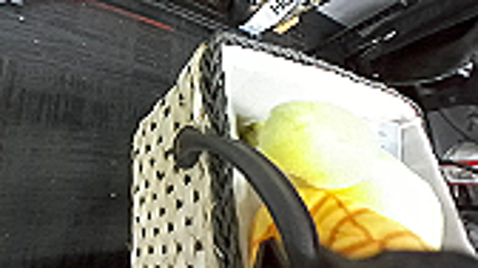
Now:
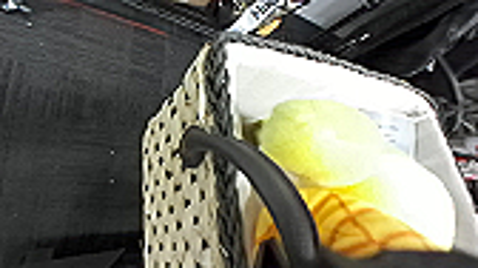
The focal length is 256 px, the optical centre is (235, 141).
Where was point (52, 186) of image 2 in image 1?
[48, 202]
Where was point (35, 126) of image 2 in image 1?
[29, 135]
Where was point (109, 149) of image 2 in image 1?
[111, 159]
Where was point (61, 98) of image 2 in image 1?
[58, 102]
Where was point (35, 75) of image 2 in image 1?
[29, 76]
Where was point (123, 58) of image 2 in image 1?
[126, 56]
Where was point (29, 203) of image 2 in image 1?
[23, 222]
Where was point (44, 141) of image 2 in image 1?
[39, 151]
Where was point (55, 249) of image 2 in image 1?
out of view
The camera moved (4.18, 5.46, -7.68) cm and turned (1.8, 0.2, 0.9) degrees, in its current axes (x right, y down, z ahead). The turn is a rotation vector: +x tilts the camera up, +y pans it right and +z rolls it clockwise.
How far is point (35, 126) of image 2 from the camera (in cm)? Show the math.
Same point in image 1: (29, 135)
Lens distortion: small
Without the rotation = (29, 135) rotated by (-1.8, -0.2, -0.9) degrees = (28, 146)
Disparity in y = 146 − 126 = 20 px
Pixels from centre = 146 − 141 = 5 px
Depth = (focal length × move down − pixels from centre × move ahead) ÷ disparity = (256 × 5.46 − 5 × (-7.68)) ÷ 20 = (1397.76 − (-38.4)) ÷ 20 = 1436.16 ÷ 20 = 71.8 cm
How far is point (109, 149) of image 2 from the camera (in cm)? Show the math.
Same point in image 1: (111, 159)
Lens distortion: small
Without the rotation = (111, 159) rotated by (-1.8, -0.2, -0.9) degrees = (110, 169)
Disparity in y = 169 − 149 = 20 px
Pixels from centre = 169 − 141 = 28 px
Depth = (focal length × move down − pixels from centre × move ahead) ÷ disparity = (256 × 5.46 − 28 × (-7.68)) ÷ 20 = (1397.76 − (-215.04)) ÷ 20 = 1612.8 ÷ 20 = 80.6 cm
